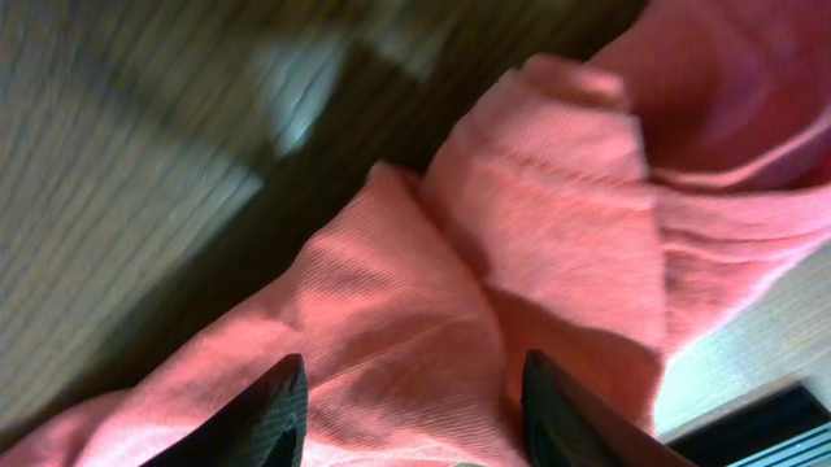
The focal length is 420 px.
forward end effector travel left to the red fabric @ (535, 252) - 0.8cm
the red fabric @ (535, 252) L/R of the jaws - Right
up-down alignment to the red fabric @ (535, 252), tool frame - 3.0cm up
